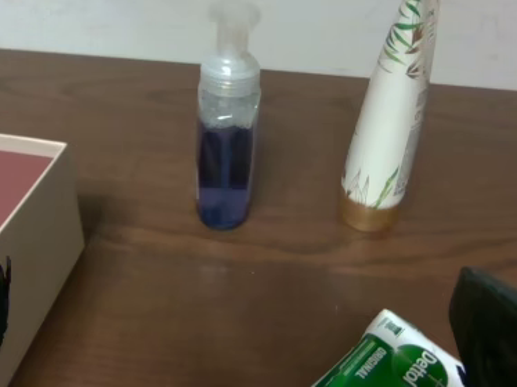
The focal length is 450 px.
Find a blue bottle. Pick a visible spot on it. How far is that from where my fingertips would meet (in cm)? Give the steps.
Where the fingertips would meet: at (227, 301), depth: about 9.5 cm
Blue bottle: at (230, 68), depth: about 30.0 cm
Ahead = object depth - fingertip depth = 30.0 - 9.5 = 20.5 cm
Right of the fingertips: about 0.2 cm
Down from the fingertips: about -8.0 cm
Straight-line distance = sqrt(ahead^2 + right^2 + down^2) = sqrt(20.5^2 + 0.2^2 + (-8.0)^2) = 22.0 cm
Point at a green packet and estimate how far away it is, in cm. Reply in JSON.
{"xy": [396, 358], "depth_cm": 23.4}
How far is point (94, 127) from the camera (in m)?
0.472
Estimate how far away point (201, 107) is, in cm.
31.4
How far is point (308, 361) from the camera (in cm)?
26.4
